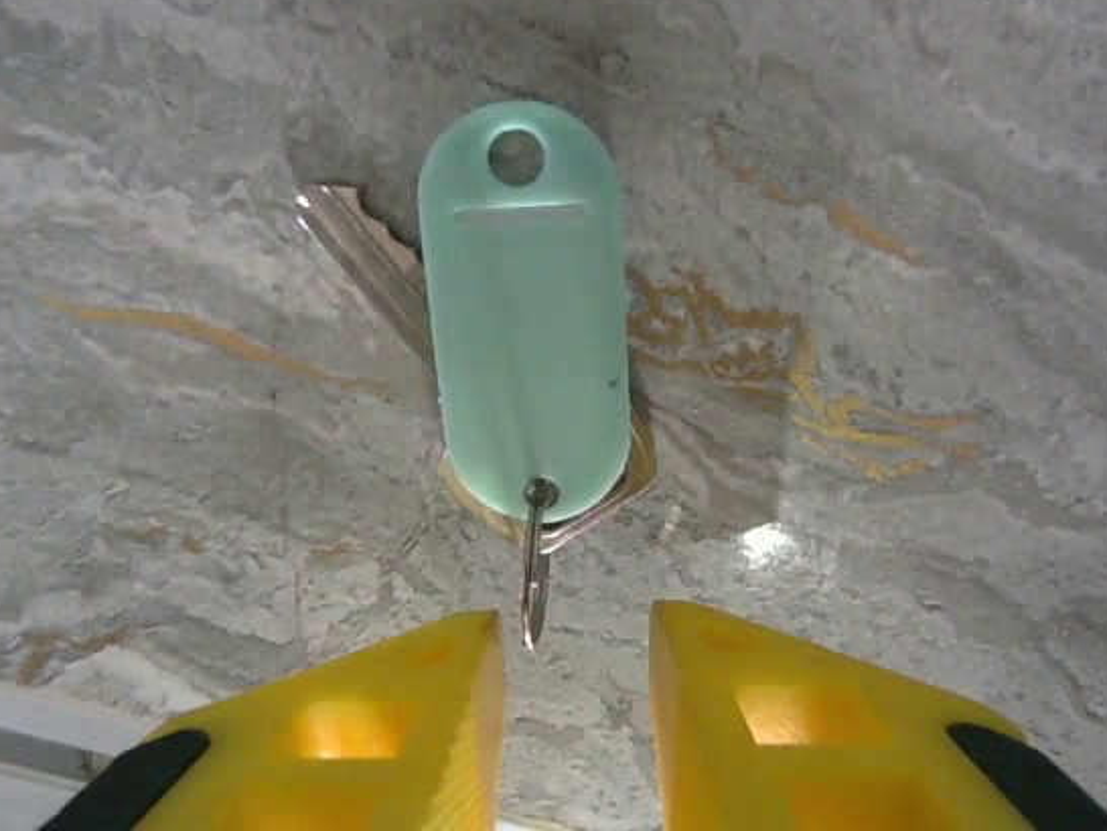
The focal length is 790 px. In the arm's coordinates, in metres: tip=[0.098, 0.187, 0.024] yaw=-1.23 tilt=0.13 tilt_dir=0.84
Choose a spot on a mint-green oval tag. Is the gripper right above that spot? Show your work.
Mint-green oval tag: pixel (524, 264)
Where the gripper would land: (584, 574)
Error right in the picture ≈ -0.006 m
Error up in the picture ≈ 0.043 m
Picture right, in the arm's axes = (cos(yaw), sin(yaw)) = (cos(-1.23), sin(-1.23)) = (0.334, -0.942)
Picture up, in the arm's axes = (-sin(yaw), cos(yaw)) = (0.942, 0.334)
Move = error right × picture right + error up × picture up = -0.006 × (0.334, -0.942) + 0.043 × (0.942, 0.334) = (0.039, 0.020) m
Target = tip + move = (0.098, 0.187) + (0.039, 0.020) = (0.137, 0.207) m
Distance to move = √(0.039² + 0.020²) = 0.044 m
Lined up (within 0.02 m)? 0.044 ≥ 0.02, so no
